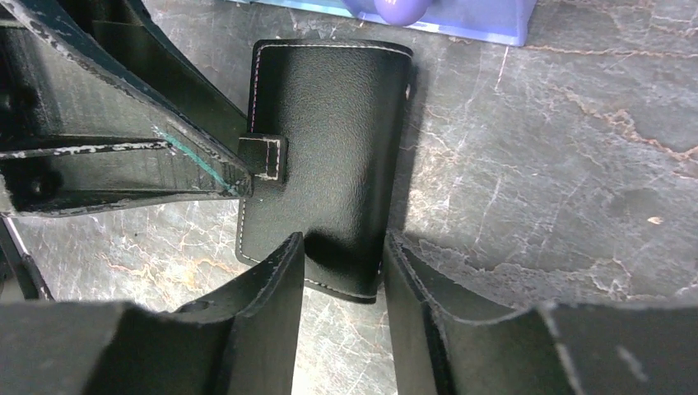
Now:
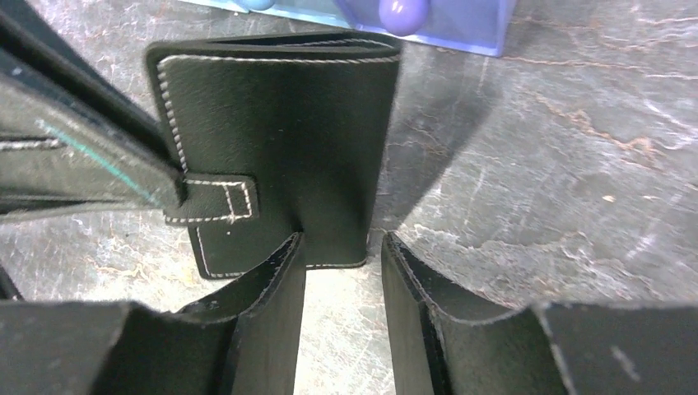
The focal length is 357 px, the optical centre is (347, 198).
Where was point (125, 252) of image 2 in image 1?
[134, 251]
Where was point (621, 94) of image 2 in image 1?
[676, 90]
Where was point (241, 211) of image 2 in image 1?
moved
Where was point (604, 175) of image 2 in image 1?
[649, 191]
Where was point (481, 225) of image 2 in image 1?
[495, 245]
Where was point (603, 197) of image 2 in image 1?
[647, 219]
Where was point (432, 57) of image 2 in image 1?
[443, 48]
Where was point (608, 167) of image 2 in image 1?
[656, 181]
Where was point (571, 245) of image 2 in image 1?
[604, 275]
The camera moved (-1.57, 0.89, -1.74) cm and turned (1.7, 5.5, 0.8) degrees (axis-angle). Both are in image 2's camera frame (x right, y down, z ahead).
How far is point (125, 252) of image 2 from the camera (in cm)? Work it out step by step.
Match in image 1: (134, 251)
Lens distortion: small
Corrected for the turn = (134, 251) rotated by (-1.7, -5.5, -0.8) degrees = (84, 269)
Shift in x = 84 - 125 = -41 px
Pixels from centre = 84 - 347 = -263 px
Depth = (focal length * move right - pixels from centre * move ahead) / shift = (357 * (-1.57) - (-263) * (-1.74)) / (-41) = (-560.49 - 457.62) / (-41) = -1018.11 / (-41) = 24.8 cm
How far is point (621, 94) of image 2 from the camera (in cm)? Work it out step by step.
Match in image 1: (676, 90)
Lens distortion: small
Corrected for the turn = (676, 90) rotated by (-1.7, -5.5, -0.8) degrees = (614, 105)
Shift in y = 105 - 94 = 11 px
Pixels from centre = 105 - 198 = -93 px
Depth = (focal length * move down - pixels from centre * move ahead) / shift = (357 * 0.89 - (-93) * (-1.74)) / 11 = (317.73 - 161.82) / 11 = 155.91 / 11 = 14.2 cm
